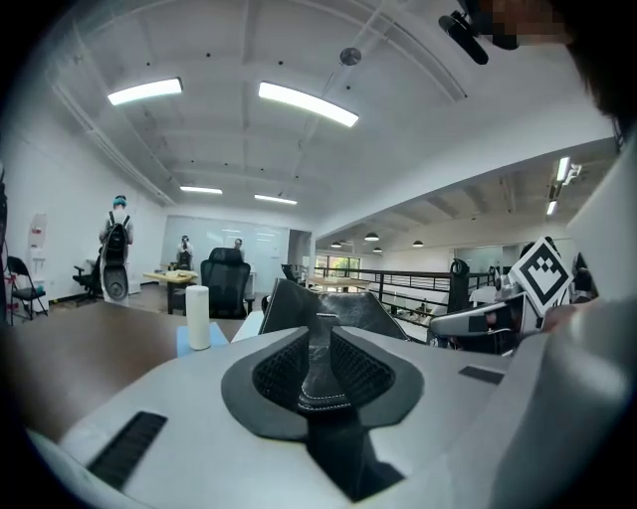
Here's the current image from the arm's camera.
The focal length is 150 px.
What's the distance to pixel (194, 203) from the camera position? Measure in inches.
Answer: 165.0 inches
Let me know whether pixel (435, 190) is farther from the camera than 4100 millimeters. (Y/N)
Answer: N
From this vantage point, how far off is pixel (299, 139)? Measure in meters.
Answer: 2.996 meters
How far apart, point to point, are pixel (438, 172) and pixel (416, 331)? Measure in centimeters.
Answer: 241.4 centimeters
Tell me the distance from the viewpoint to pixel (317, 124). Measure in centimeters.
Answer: 247.8 centimeters
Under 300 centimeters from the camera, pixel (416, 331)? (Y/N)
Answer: Y
